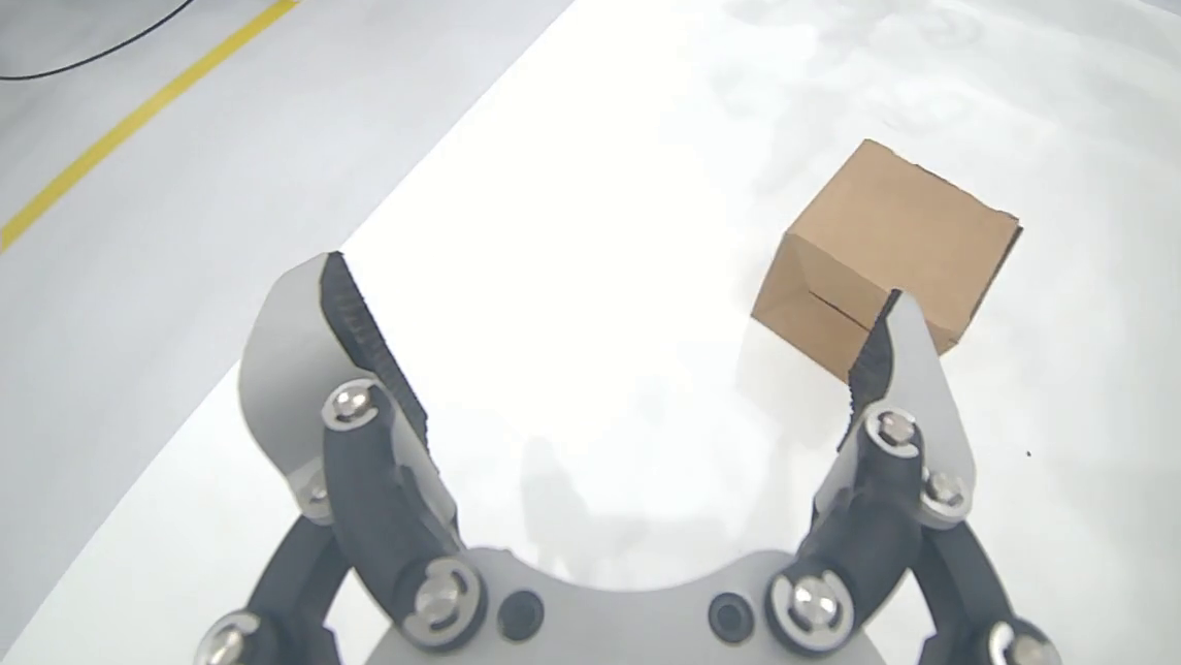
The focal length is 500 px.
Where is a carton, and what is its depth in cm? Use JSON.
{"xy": [893, 252], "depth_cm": 21.0}
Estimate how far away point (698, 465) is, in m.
0.24
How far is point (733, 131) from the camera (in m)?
0.36
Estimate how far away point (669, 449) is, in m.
0.24
